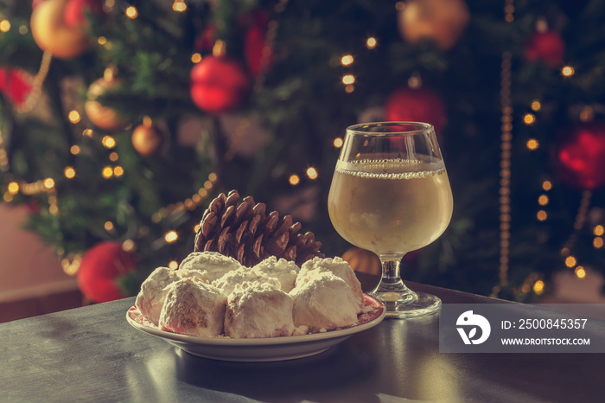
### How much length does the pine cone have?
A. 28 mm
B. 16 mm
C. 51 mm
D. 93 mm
D

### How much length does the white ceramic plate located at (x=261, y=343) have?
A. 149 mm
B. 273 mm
A

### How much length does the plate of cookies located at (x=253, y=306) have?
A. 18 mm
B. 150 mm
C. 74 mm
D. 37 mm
B

